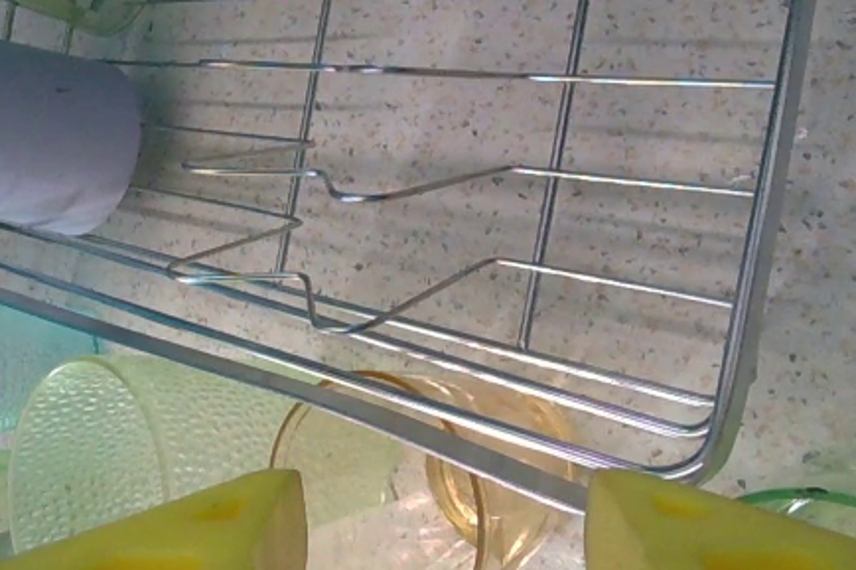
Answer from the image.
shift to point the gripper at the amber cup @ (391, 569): Left by 1.5 centimetres / down by 13.8 centimetres.
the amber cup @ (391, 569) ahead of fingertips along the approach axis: 10.5 centimetres.
